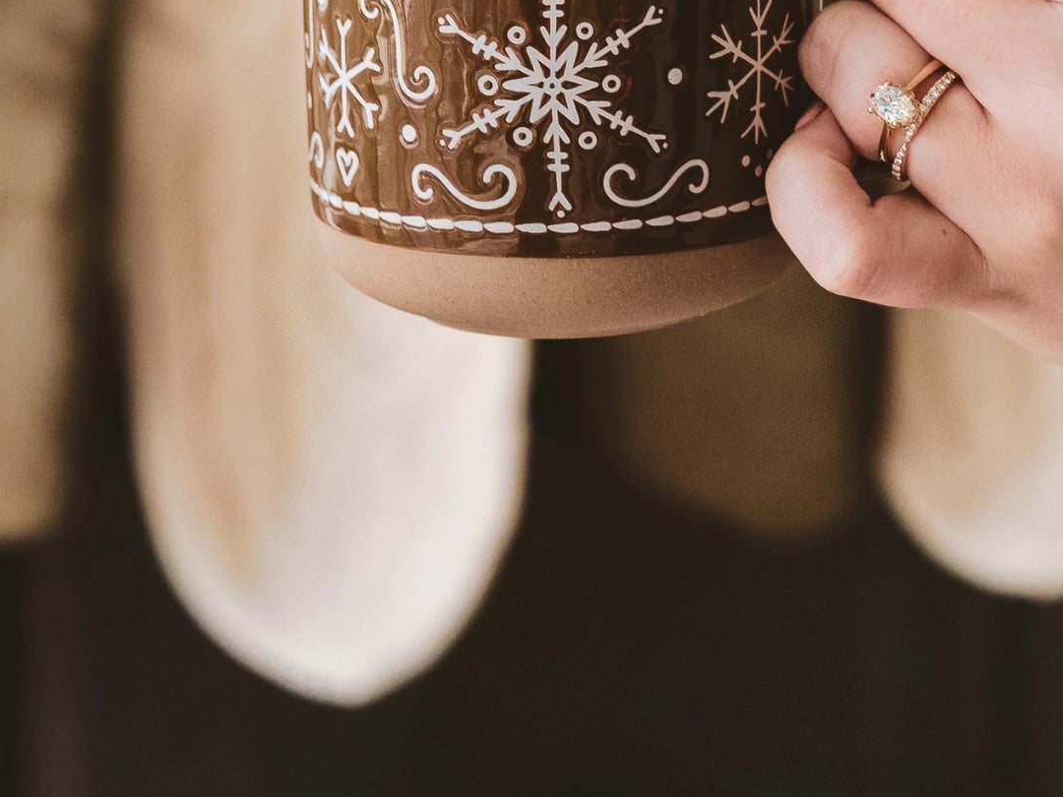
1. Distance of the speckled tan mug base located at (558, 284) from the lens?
Around 46.7 centimetres.
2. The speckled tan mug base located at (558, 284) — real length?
Somewhere around 7.6 centimetres.
